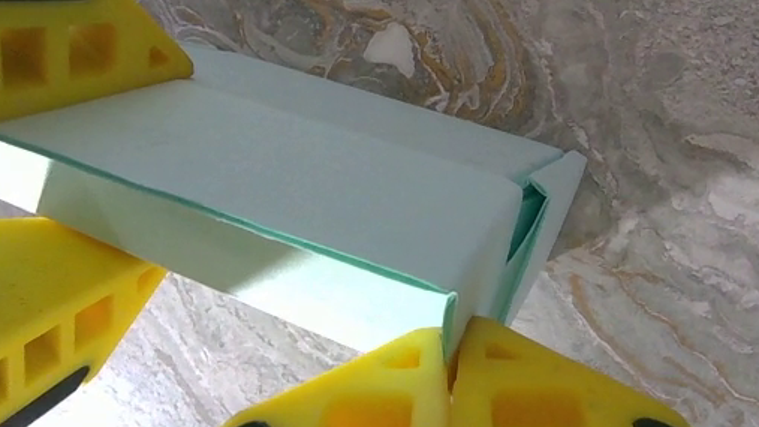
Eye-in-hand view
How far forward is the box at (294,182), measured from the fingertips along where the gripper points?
13 mm.
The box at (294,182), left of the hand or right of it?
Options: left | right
left
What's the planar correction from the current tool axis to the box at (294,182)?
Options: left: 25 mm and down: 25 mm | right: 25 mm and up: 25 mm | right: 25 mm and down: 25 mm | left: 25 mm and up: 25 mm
left: 25 mm and up: 25 mm
